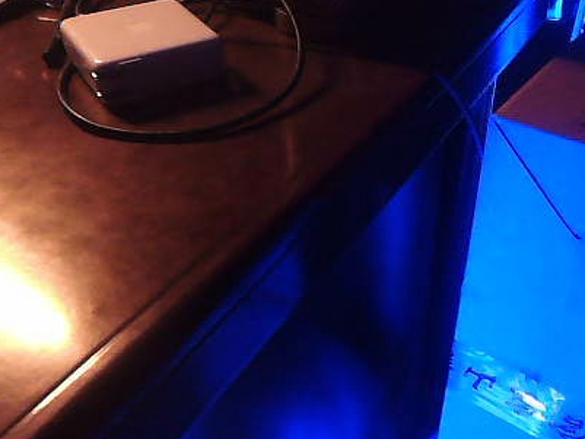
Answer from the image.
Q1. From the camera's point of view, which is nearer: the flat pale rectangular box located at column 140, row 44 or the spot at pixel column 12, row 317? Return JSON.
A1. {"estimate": "spot at pixel column 12, row 317"}

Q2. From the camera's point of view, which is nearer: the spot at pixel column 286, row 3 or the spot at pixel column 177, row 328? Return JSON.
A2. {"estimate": "spot at pixel column 177, row 328"}

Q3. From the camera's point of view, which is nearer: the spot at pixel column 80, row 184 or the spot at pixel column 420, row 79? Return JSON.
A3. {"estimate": "spot at pixel column 80, row 184"}

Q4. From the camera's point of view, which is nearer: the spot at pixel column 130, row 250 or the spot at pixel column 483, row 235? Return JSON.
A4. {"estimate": "spot at pixel column 130, row 250"}

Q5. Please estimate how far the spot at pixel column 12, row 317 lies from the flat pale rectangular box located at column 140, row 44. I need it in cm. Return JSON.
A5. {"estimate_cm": 20.2}

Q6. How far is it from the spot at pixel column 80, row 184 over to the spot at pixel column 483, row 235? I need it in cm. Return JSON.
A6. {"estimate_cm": 21.4}

